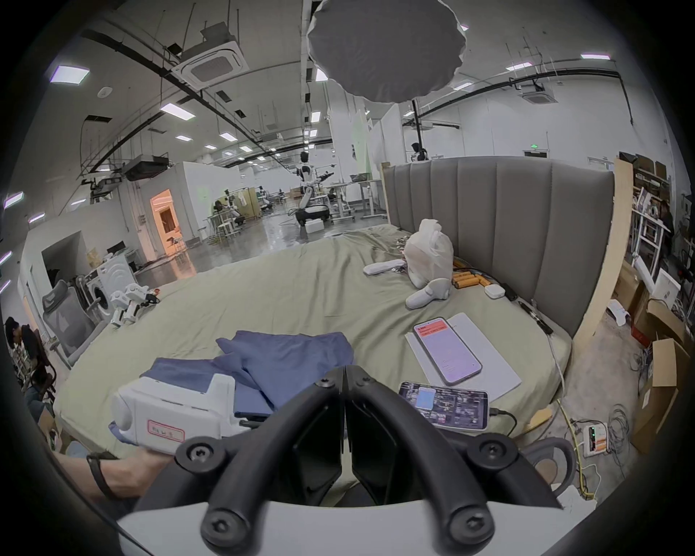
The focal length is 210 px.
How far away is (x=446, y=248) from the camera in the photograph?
529 millimetres

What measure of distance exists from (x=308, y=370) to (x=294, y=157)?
25.511ft

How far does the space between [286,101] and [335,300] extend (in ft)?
28.331

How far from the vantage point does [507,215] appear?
1.335 ft

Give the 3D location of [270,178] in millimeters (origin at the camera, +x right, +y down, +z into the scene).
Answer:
(-2817, -3659, 6644)

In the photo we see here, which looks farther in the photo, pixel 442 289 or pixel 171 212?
pixel 171 212

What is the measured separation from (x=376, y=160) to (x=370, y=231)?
314.8 cm

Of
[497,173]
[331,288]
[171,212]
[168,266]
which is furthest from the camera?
[171,212]

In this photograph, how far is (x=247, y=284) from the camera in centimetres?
79.3

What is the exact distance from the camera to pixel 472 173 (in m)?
0.479

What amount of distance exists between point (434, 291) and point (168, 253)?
8068 mm

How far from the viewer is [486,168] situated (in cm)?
42.2

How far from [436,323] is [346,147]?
19.966ft

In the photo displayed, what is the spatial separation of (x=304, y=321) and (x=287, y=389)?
0.679ft

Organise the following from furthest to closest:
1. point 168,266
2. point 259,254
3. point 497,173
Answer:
point 168,266 → point 259,254 → point 497,173

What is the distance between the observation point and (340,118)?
4804 mm

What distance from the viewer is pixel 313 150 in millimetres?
6413

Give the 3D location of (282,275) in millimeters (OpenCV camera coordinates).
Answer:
(-266, -12, 812)

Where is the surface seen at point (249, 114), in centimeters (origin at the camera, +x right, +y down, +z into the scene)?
(-377.2, -633.1, 566.4)

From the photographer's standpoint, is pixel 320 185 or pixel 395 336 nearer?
pixel 395 336

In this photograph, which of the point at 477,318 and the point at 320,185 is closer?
the point at 477,318

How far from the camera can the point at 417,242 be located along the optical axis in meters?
0.538

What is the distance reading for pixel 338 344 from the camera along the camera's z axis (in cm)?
42.5
